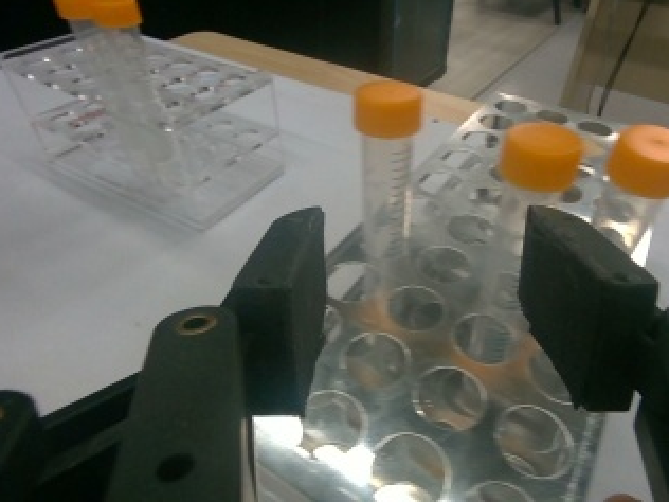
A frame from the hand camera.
Input: Moving the orange-capped tube at [651, 159] horizontally to reach the orange cap at [386, 100]: right or left?
Output: left
Input: Does the orange cap at [386, 100] have a width smaller than 9.4 mm? Yes or no?
Output: no
